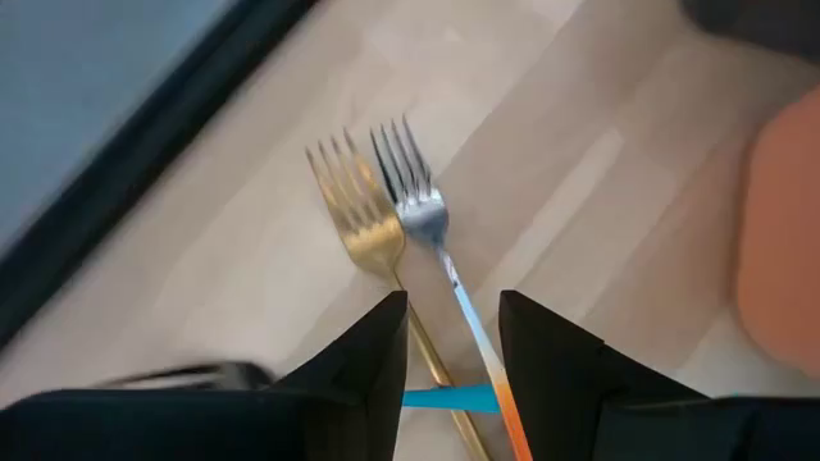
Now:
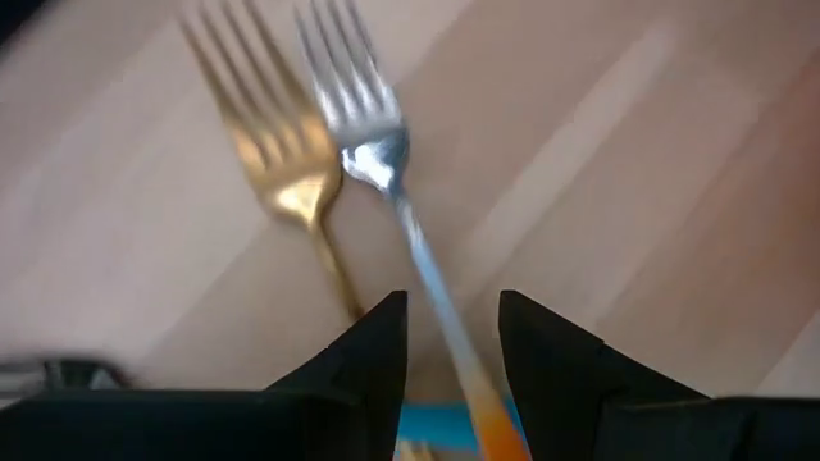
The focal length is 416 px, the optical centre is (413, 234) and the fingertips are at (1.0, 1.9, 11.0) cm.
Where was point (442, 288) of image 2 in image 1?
[472, 311]
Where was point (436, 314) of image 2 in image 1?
[470, 330]
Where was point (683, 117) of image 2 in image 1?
[631, 190]
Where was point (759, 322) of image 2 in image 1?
[679, 329]
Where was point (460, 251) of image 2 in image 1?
[484, 287]
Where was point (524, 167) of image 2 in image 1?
[525, 228]
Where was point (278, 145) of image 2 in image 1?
[363, 221]
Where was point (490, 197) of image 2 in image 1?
[503, 250]
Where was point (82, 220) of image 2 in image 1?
[232, 273]
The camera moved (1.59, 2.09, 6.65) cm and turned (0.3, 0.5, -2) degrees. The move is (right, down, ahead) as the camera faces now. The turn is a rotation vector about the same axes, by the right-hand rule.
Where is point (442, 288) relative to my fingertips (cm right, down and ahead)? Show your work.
Same point in image 1: (472, 311)
Lens distortion: small
With the camera's turn undone = (472, 311) rotated by (-0.3, -0.5, 2) degrees = (466, 315)
Shift in y = 315 - 288 = 27 px
Pixels from centre = 315 - 234 = 81 px
Depth = (focal length * move down - pixels from centre * move ahead) / shift = (416 * 2.09 - 81 * 6.65) / 27 = (869.44 - 538.65) / 27 = 330.79 / 27 = 12.3 cm
Right of the camera = (x - centre x) * depth / focal length = (442 - 413) * 12.3 / 416 = 0.9 cm
Down from the camera = (y - centre y) * depth / focal length = (288 - 234) * 12.3 / 416 = 1.6 cm
Offset = (right, down, depth) - fingertips = (0.9, 1.6, 12.3) - (1.0, 1.9, 11.0) = (-0.1, -0.3, 1.3) cm
If I closed now, would that point be between the fingertips? maybe
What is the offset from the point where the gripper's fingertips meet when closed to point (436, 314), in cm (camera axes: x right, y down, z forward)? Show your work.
Same point in image 1: (470, 330)
Lens distortion: small
With the camera's turn undone = (470, 330) rotated by (-0.3, -0.5, 2) degrees = (463, 334)
Shift in x = 463 - 436 = 27 px
Pixels from centre = 463 - 413 = 50 px
Depth = (focal length * move right - pixels from centre * move ahead) / shift = (416 * 1.59 - 50 * 6.65) / 27 = (661.44 - 332.5) / 27 = 328.94 / 27 = 12.2 cm
Right of the camera = (x - centre x) * depth / focal length = (436 - 413) * 12.2 / 416 = 0.7 cm
Down from the camera = (y - centre y) * depth / focal length = (314 - 234) * 12.2 / 416 = 2.3 cm
Offset = (right, down, depth) - fingertips = (0.7, 2.3, 12.2) - (1.0, 1.9, 11.0) = (-0.3, 0.4, 1.2) cm
If I closed now, would that point be between the fingertips? maybe
